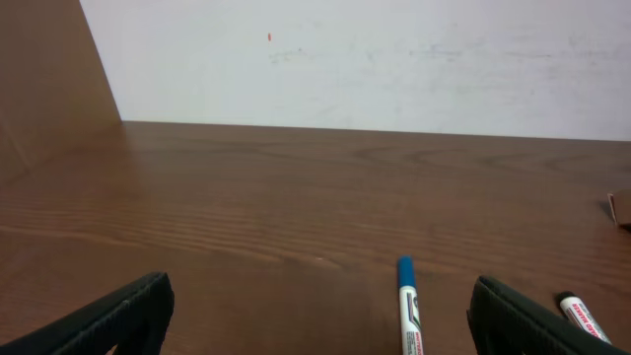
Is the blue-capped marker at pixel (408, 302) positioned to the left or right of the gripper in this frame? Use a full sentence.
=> Relative to the end effector, the blue-capped marker at pixel (408, 302) falls on the right.
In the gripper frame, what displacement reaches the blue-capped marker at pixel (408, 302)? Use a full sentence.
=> The hand-frame displacement from the fingertips to the blue-capped marker at pixel (408, 302) is 3.0 in to the right, 5.4 in down and 4.8 in forward.
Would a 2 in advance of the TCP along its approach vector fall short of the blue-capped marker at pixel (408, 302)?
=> yes
